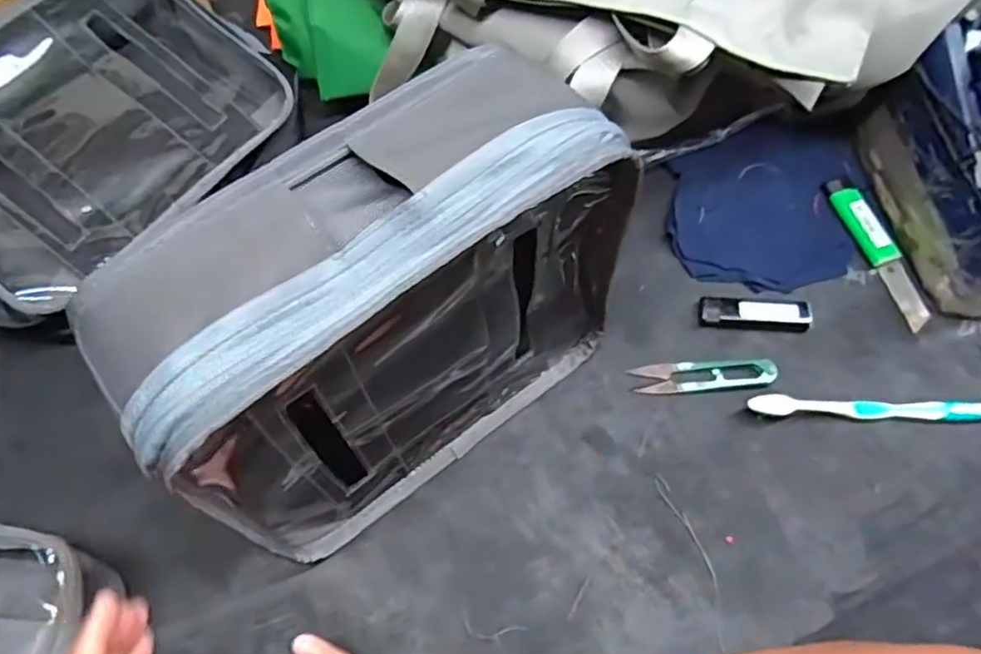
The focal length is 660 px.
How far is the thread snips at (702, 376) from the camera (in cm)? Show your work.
Edges: (631, 376), (778, 369)
Physical span across the line of sight ≈ 10.6 cm
Span in the image = √((778 - 631)² + (376 - 369)²) = 147 px
Depth = focal length × physical span / span in the image = 660 × 10.6 / 147 = 47.6 cm
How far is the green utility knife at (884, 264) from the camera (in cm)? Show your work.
Edges: (834, 179), (926, 323)
Physical span across the line of sight ≈ 13.3 cm
Span in the image = √((926 - 834)² + (323 - 179)²) = 171 px
Depth = focal length × physical span / span in the image = 660 × 13.3 / 171 = 51.3 cm
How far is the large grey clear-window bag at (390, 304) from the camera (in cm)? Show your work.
Edges: (144, 474), (610, 119)
Physical span across the line of sight ≈ 33.6 cm
Span in the image = √((610 - 144)² + (474 - 119)²) = 586 px
Depth = focal length × physical span / span in the image = 660 × 33.6 / 586 = 37.8 cm
